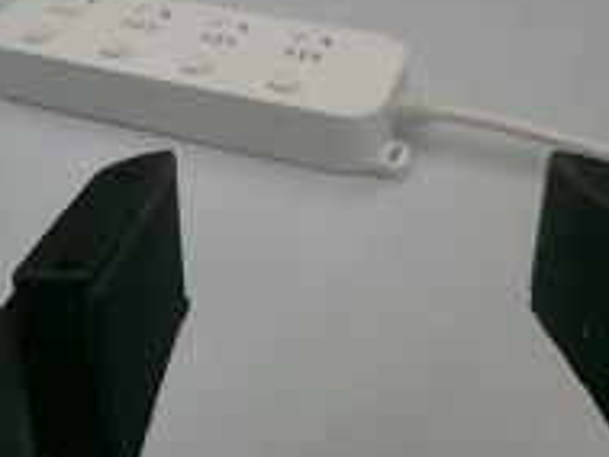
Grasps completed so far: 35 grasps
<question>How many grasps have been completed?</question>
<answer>35 grasps have been completed so far.</answer>
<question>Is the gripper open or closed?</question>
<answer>Open</answer>
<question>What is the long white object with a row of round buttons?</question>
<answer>A power strip</answer>
<question>i need the depth for the surface at (455, 339)</question>
<answer>24.6 centimeters</answer>
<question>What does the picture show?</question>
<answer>A white power strip with a cord lies on a plain pale surface, with two black gripper fingers in the foreground.</answer>
